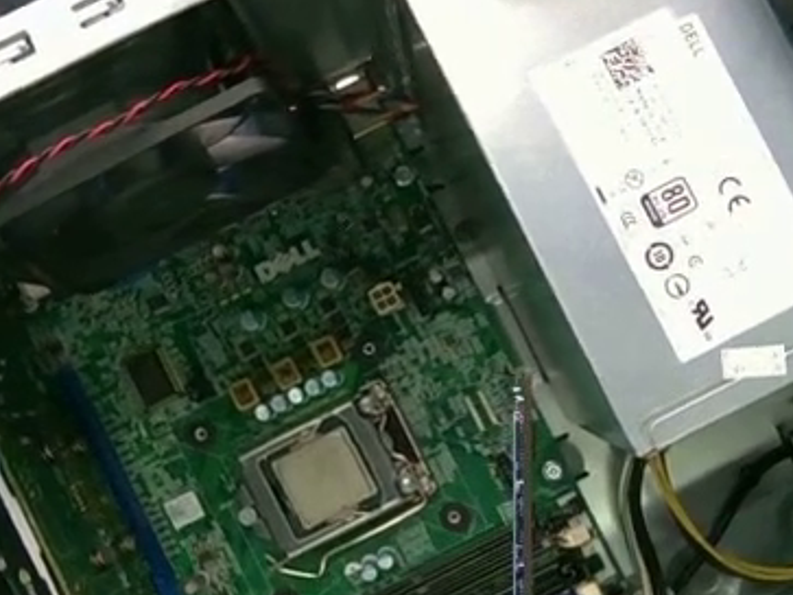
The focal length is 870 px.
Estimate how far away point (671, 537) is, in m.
0.35
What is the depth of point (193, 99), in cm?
20.6
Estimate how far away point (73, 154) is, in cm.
20.1
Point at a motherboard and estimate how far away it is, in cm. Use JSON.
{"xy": [206, 493], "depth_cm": 34.4}
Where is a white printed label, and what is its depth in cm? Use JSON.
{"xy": [702, 213], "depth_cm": 20.6}
